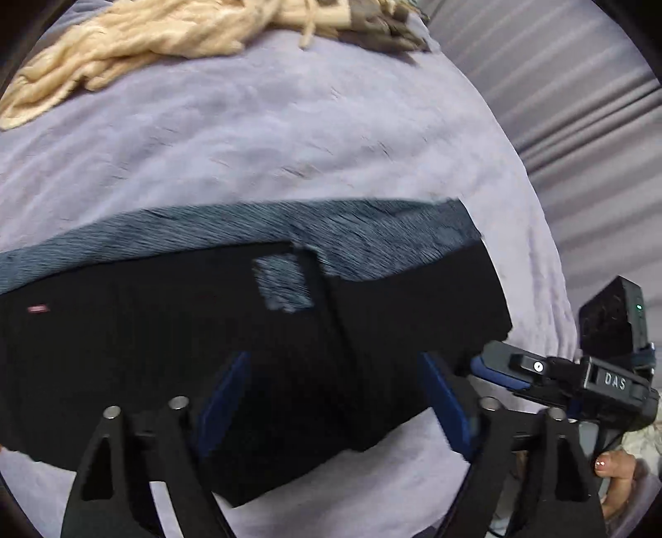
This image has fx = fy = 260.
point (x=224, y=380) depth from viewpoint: 0.09 meters
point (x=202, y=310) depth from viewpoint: 0.14 meters
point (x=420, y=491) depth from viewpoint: 0.16 meters
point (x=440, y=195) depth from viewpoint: 0.26 meters
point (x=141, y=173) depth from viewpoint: 0.15 meters
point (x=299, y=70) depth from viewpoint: 0.23 meters
